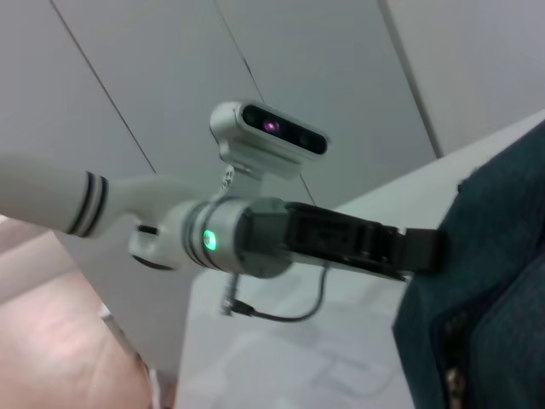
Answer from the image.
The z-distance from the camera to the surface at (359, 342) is 428 mm.
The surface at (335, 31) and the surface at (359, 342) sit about 841 mm from each other.
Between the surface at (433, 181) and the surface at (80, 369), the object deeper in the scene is the surface at (80, 369).
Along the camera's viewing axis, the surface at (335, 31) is 1111 mm out.
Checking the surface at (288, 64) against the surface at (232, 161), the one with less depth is the surface at (232, 161).
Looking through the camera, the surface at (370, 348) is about 416 mm away.
